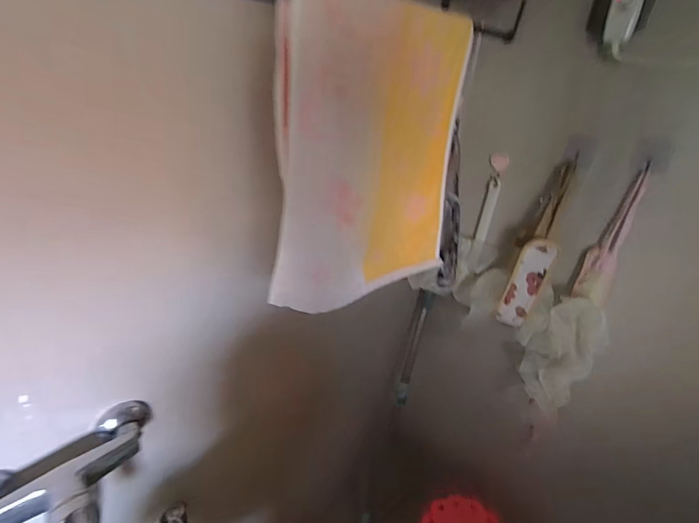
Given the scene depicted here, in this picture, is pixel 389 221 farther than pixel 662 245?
No

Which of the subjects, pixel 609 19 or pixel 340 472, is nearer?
pixel 609 19

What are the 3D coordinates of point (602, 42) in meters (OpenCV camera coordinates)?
(0.433, -0.375, 0.611)

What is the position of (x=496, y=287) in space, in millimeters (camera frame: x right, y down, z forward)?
(323, 57, 790)

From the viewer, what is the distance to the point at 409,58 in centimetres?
44.2

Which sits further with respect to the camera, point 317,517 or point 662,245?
point 317,517

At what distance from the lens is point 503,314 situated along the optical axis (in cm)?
80.3

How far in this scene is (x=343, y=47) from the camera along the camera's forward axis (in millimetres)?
366

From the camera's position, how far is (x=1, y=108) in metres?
0.969

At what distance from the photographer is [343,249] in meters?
0.491

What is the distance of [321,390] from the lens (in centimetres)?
113.9

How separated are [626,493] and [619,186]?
0.894m

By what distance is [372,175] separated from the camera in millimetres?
472

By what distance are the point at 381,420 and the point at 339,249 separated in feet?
2.720

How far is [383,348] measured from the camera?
1085mm

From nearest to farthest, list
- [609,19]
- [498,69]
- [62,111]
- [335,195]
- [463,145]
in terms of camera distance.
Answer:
[335,195] → [609,19] → [498,69] → [463,145] → [62,111]

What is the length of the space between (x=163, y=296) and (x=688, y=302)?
123.0 cm

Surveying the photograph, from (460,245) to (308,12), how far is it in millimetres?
647

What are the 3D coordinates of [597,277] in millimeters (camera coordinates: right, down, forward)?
(498, 33, 718)

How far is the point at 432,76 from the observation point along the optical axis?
1.581ft

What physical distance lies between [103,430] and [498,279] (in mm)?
738

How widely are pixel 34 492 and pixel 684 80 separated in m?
1.092

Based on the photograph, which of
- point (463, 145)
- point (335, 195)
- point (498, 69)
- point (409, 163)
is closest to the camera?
point (335, 195)
